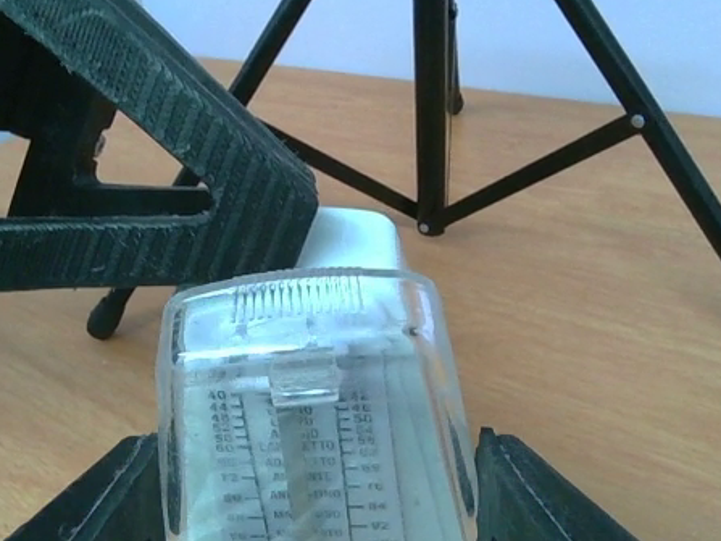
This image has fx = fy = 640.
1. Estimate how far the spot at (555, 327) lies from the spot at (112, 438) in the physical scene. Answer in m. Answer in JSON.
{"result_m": 0.25}
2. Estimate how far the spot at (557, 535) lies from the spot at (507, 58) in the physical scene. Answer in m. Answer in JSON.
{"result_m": 0.62}
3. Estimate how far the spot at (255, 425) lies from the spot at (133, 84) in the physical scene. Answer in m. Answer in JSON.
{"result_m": 0.05}
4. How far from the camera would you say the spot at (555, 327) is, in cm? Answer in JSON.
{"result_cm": 37}
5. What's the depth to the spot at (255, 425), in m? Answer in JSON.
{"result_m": 0.09}
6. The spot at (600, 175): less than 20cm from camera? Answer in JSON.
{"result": false}
